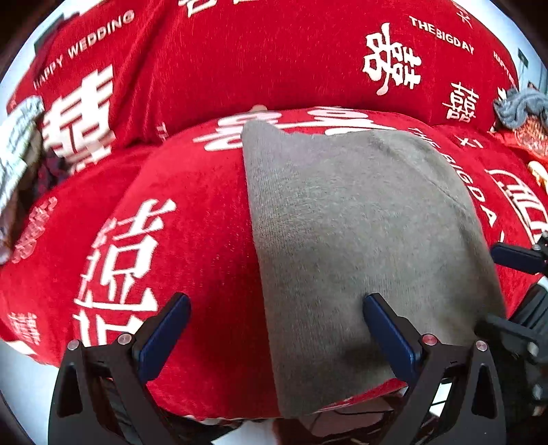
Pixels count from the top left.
From the viewpoint of this photo, the point at (x=276, y=73) is 35.7 cm away.
Out of the point at (x=350, y=177) and the point at (x=134, y=164), closest to the camera is the point at (x=350, y=177).
Between the point at (x=403, y=154) and the point at (x=286, y=203), the nearer to the camera turns out to be the point at (x=286, y=203).
Looking through the camera, the point at (x=362, y=225) is about 13.0 cm away.
The point at (x=197, y=230) lies at roughly 19.9 cm from the camera.
The point at (x=350, y=177) and the point at (x=276, y=73) are 36.2 cm apart.
distance from the point at (x=286, y=203) to the point at (x=197, y=230) is roughly 10.4 cm
The 3D distance between the point at (x=134, y=164) and the point at (x=362, y=225) comes to 47.4 cm.
